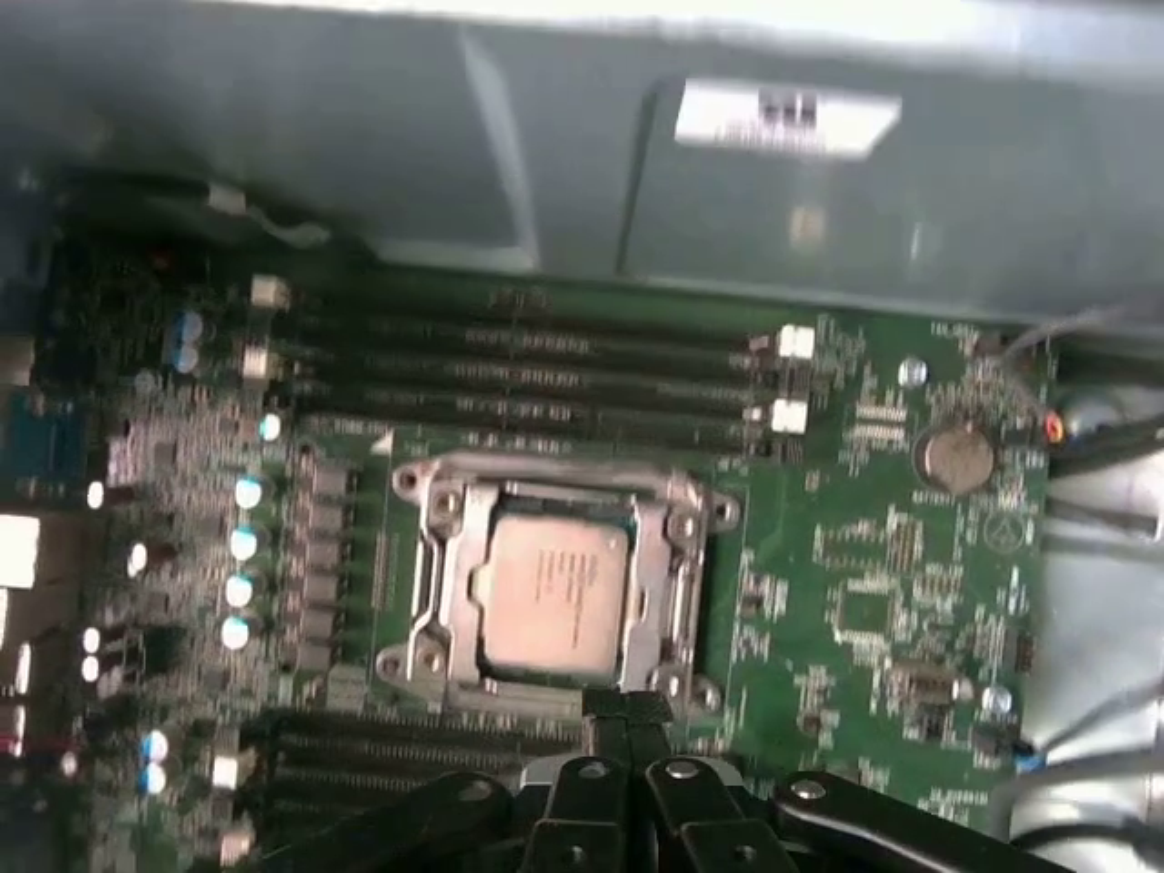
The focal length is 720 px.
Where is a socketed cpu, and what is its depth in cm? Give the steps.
Position in the image: (555, 593)
Edges: (542, 672), (553, 516)
Apparent span = √((553 - 542)² + (672 - 516)²) = 156 px
True span ≈ 4.6 cm
Depth = focal length × true span / apparent span = 720 × 4.6 / 156 = 21.2 cm
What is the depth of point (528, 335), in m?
0.218
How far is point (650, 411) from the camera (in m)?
0.217
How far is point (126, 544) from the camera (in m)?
0.220
